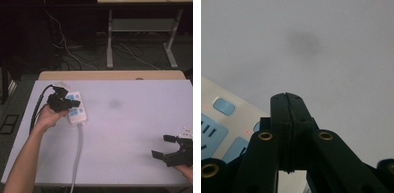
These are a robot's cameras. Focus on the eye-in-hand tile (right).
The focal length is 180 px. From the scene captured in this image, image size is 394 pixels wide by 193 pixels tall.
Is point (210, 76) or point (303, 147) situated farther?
point (210, 76)

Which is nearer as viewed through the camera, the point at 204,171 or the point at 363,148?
the point at 204,171

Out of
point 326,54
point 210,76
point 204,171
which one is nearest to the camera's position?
point 204,171

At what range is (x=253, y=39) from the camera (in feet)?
0.78

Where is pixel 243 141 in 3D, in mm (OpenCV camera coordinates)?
(-44, 38, 139)

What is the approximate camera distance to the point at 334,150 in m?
0.07

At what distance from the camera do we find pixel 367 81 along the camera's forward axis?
0.27 metres

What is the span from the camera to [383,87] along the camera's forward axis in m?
0.27

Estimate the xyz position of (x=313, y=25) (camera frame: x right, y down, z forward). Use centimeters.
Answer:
(2.5, -11.8, 29.6)

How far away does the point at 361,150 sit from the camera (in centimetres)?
20.6

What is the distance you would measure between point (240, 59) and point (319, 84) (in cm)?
10.8

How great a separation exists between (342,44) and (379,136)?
14.9cm

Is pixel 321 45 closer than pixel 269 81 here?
No

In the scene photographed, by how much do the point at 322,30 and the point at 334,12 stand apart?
66 millimetres

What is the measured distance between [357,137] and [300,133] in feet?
0.49

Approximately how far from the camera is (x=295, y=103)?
98mm

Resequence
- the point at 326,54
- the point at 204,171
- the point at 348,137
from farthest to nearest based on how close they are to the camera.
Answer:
the point at 326,54 → the point at 348,137 → the point at 204,171

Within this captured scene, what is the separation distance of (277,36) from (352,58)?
119 millimetres

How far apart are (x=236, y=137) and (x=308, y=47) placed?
178mm

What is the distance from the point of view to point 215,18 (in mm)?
237

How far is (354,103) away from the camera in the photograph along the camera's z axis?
0.24m

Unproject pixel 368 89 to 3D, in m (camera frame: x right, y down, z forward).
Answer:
(0.096, -0.009, 0.259)

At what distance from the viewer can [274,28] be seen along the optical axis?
263mm
